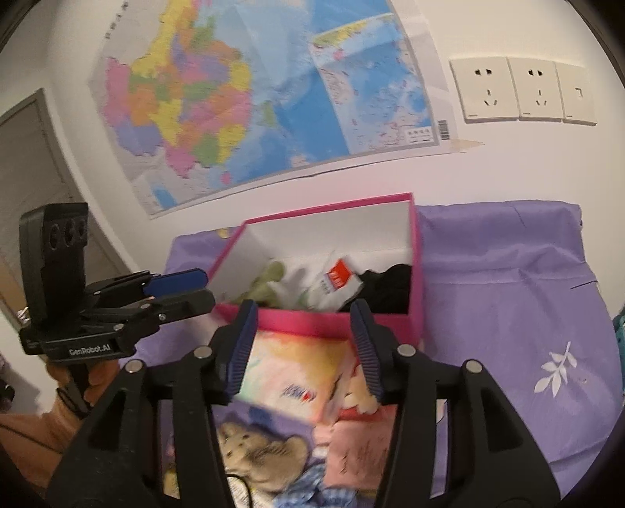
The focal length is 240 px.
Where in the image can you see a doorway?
[31,156]

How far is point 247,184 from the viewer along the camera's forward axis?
1.533 ft

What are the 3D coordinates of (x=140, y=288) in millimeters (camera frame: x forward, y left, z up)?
(178, 147, -38)

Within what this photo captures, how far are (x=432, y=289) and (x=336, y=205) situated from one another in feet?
0.570

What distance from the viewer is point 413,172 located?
1.027 feet

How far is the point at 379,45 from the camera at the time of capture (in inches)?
8.40

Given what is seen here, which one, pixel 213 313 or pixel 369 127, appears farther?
pixel 369 127

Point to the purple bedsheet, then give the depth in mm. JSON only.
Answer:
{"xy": [508, 281], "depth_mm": 223}

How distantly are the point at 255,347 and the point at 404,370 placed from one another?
215mm

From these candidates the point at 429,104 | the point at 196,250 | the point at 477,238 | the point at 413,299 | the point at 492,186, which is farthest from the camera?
the point at 196,250

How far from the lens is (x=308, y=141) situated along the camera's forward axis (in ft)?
1.157

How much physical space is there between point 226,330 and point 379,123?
0.316 m

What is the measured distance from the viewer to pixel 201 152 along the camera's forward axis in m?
0.459

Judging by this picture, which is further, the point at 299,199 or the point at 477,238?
the point at 299,199

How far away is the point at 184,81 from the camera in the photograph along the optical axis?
35.3 cm

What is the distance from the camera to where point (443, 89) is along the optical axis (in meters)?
0.217

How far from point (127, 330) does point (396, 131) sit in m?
0.358

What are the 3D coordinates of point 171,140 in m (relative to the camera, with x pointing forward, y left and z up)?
(0.473, 0.316, 0.253)

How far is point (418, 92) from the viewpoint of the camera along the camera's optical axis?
236 mm
